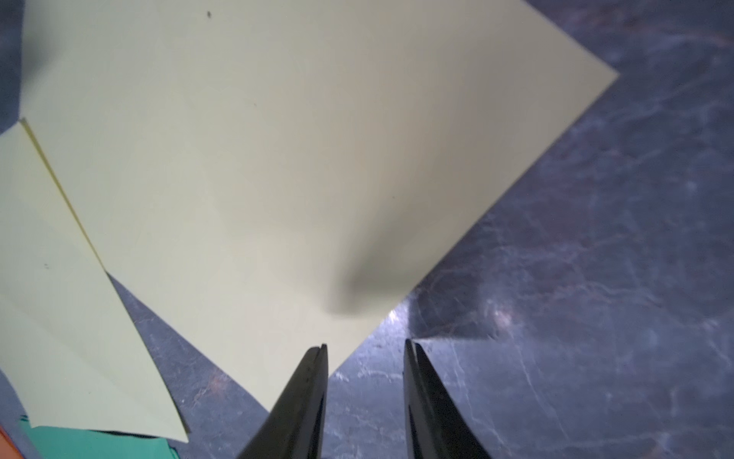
OK, so which way does the green paper seen at x=59, y=443 need to be slid to line up with the gripper, left or right in this view? Answer: right
If the gripper travels 7 cm the way it's pointing, do its fingertips stop short of the point level with the green paper seen at x=59, y=443? Answer: No.
